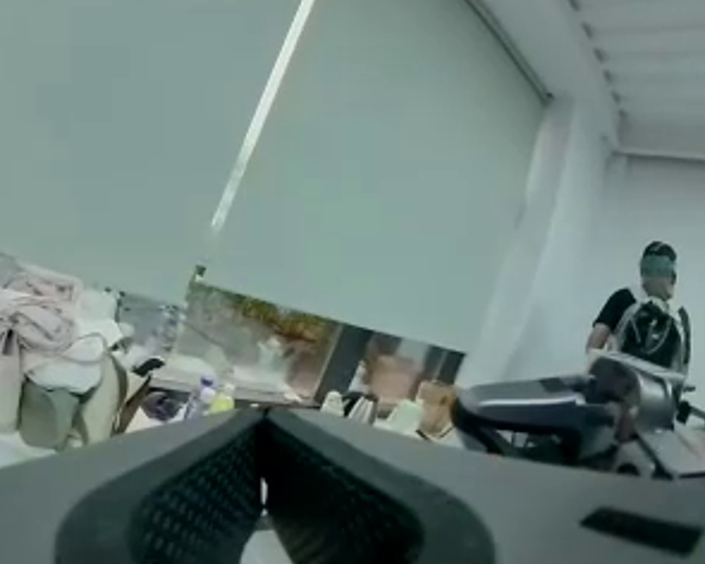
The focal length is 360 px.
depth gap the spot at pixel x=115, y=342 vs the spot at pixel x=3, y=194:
27.0 centimetres.
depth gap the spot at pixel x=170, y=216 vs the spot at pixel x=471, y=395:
69.3 centimetres.
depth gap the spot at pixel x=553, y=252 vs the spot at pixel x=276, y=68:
124.9 centimetres.
